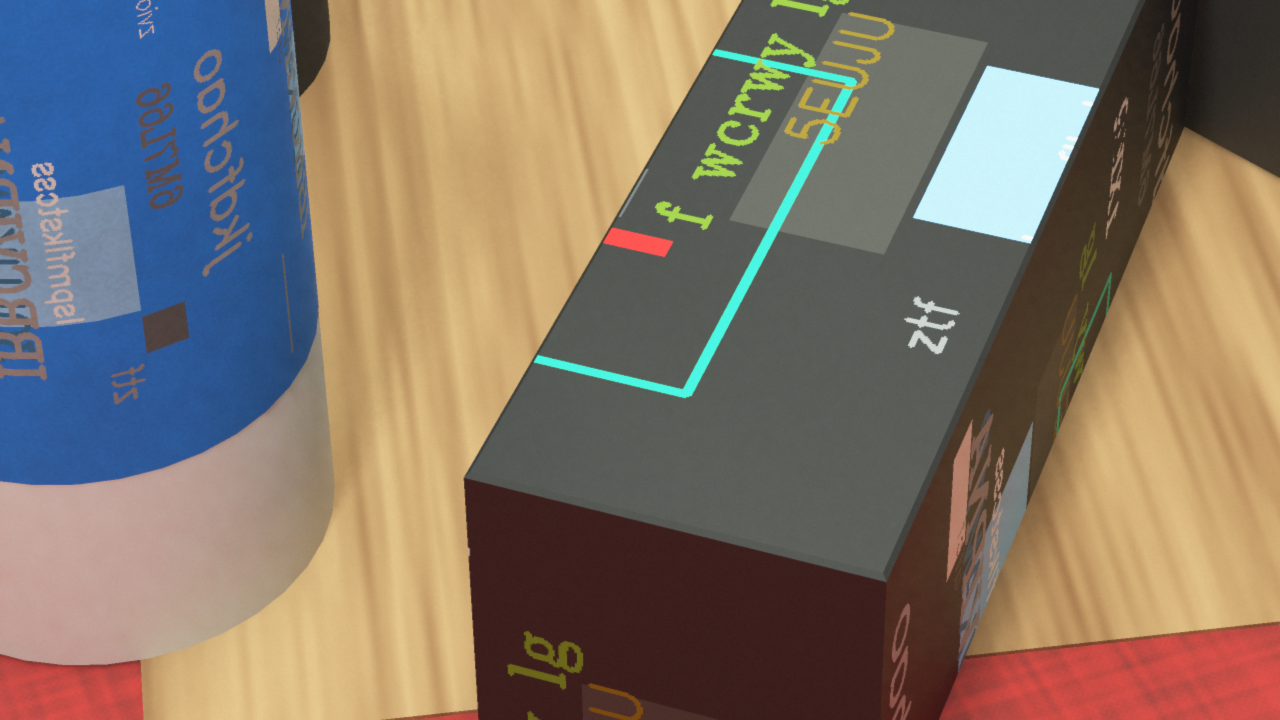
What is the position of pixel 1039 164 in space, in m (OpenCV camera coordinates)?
(0.063, -0.031, 0.583)

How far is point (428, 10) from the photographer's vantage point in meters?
0.725

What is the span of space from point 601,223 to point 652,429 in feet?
0.466

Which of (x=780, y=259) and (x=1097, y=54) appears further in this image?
(x=1097, y=54)

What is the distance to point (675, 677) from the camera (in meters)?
0.544

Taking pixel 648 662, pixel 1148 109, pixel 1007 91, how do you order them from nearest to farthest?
pixel 648 662, pixel 1007 91, pixel 1148 109

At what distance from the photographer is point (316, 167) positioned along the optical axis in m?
0.689

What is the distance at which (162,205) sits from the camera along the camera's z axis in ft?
1.766

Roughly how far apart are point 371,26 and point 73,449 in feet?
0.594

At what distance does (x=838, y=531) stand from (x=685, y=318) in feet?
0.167

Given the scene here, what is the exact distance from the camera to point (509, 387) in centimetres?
64.2

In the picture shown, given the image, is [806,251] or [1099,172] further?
[1099,172]

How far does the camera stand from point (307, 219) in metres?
0.580

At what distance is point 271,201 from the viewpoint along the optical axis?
0.558 meters

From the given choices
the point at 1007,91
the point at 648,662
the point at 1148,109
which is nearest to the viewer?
the point at 648,662

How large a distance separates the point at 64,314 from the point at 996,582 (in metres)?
0.162

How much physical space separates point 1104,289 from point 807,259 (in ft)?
0.315

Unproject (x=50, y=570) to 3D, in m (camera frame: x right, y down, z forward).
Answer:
(-0.093, 0.033, 0.579)

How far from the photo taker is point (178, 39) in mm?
523

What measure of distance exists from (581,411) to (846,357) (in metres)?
0.041

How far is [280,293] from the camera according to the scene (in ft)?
1.871

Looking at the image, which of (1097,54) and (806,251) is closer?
(806,251)

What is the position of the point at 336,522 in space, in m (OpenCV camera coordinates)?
(-0.051, 0.027, 0.617)
